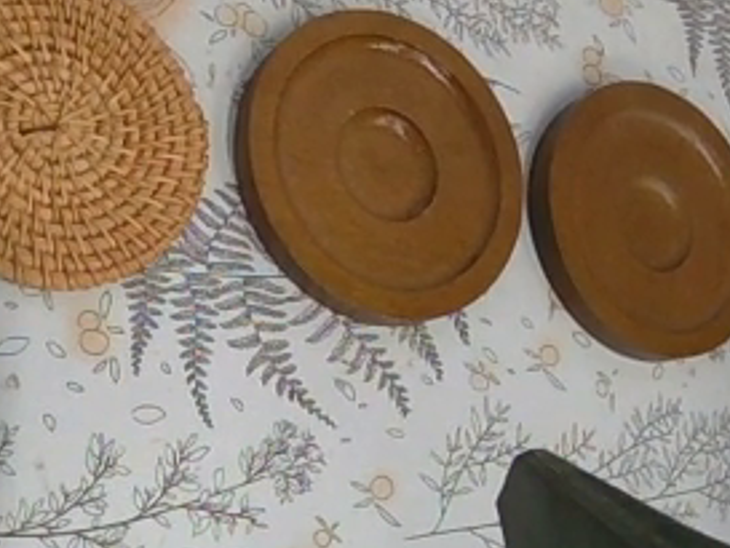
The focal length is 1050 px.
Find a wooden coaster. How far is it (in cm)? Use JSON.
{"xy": [375, 140], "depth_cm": 35.6}
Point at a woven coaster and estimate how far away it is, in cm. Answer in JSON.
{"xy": [41, 124], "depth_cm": 30.6}
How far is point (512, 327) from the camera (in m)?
0.37
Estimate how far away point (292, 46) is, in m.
0.34
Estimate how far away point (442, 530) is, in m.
0.34
